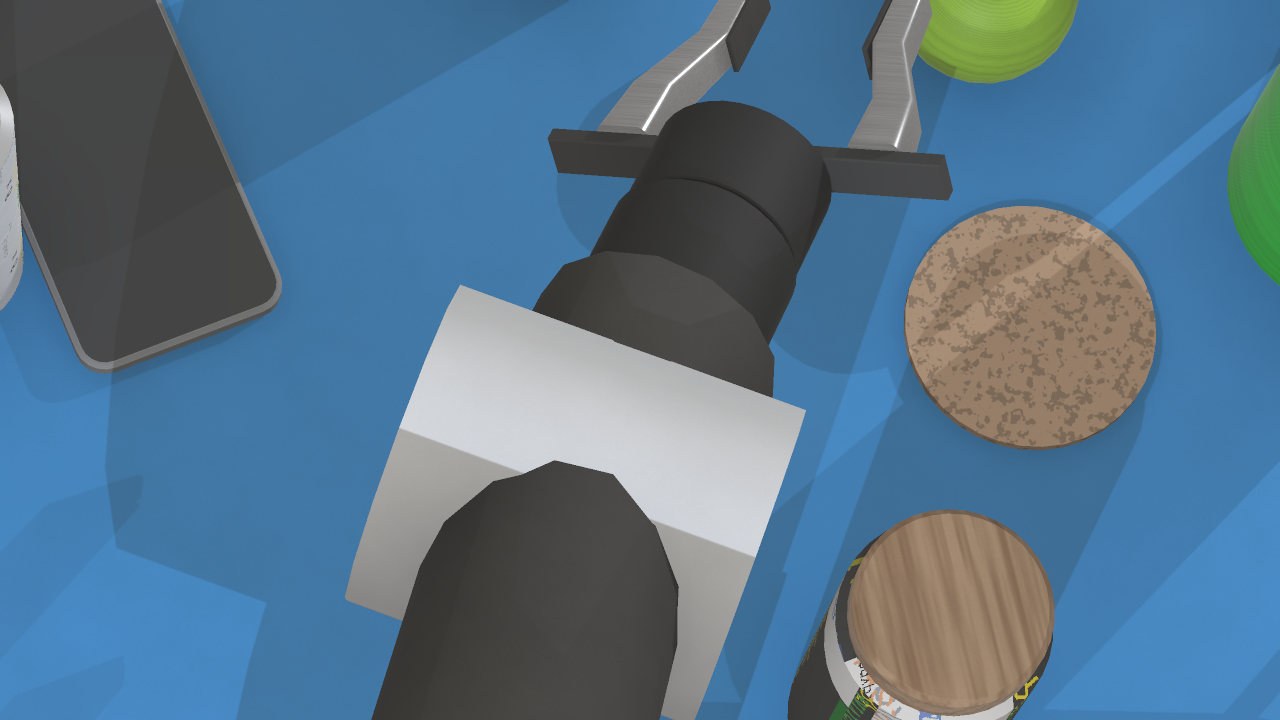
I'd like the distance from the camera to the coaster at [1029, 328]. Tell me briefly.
1.70 m or so.
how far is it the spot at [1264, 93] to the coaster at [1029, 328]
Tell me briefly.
0.11 m
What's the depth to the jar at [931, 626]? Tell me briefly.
It's roughly 1.51 m from the lens.
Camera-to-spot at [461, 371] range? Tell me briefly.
Roughly 1.42 m.
